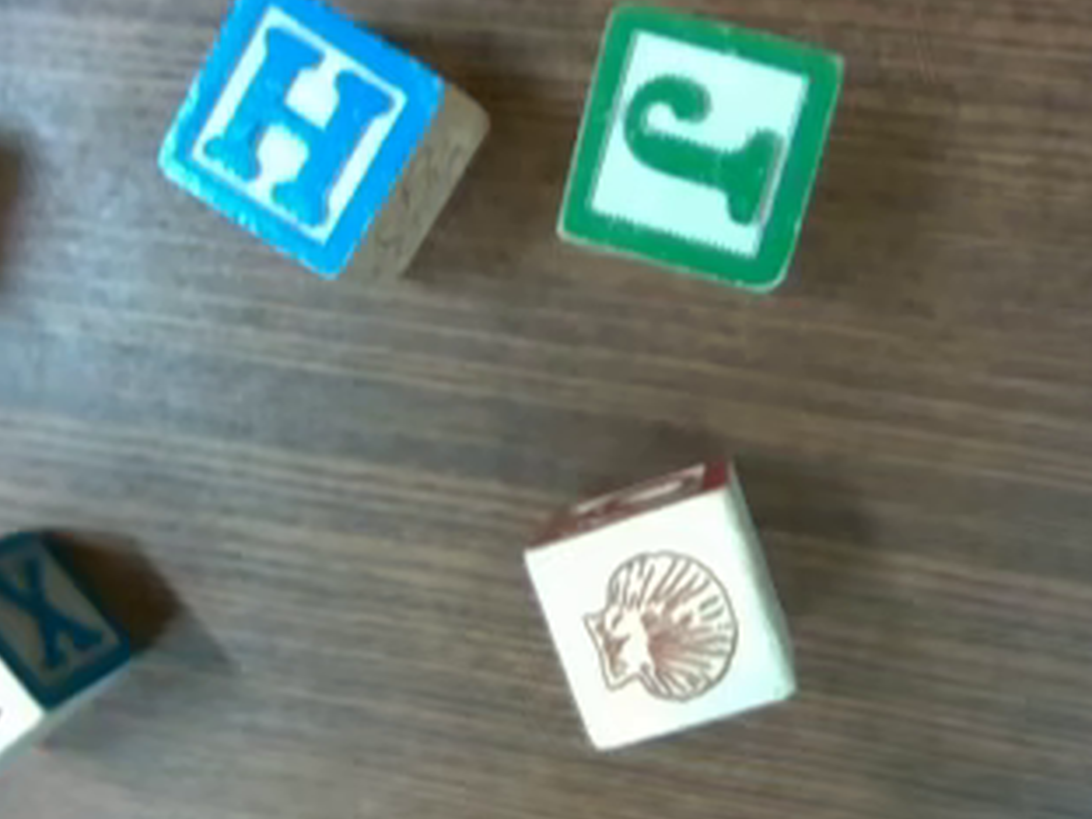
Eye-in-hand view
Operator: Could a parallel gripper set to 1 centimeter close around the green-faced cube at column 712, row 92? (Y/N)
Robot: N
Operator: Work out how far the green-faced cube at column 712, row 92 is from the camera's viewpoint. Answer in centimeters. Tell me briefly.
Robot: Maybe 14.2 centimeters.
